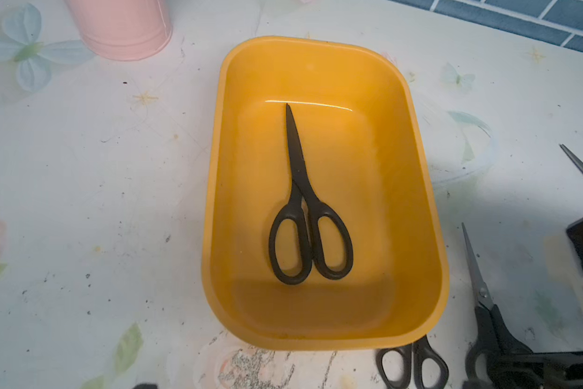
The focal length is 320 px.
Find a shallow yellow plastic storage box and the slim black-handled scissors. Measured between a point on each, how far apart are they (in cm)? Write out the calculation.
Shallow yellow plastic storage box: pixel (345, 90), depth: about 32.6 cm
Slim black-handled scissors: pixel (417, 352), depth: about 24.9 cm
Offset in the image plane: about 22.4 cm
Depth offset = 32.6 - 24.9 = 7.7 cm
Total distance = sqrt(offset in the image plane^2 + depth offset^2) = sqrt(22.4^2 + 7.7^2) = 23.7 cm
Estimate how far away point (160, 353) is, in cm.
22.4
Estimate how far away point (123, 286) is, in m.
0.238
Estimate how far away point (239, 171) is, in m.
0.285
